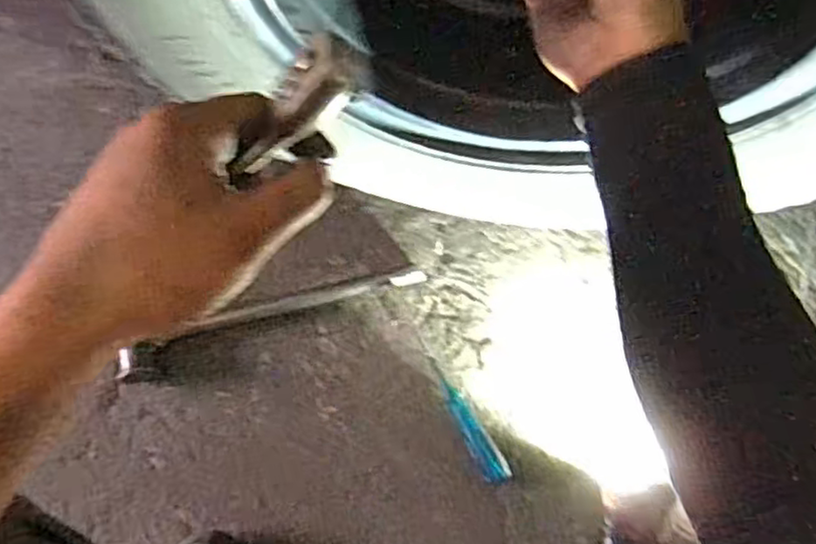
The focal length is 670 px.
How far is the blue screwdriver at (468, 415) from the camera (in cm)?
74.5
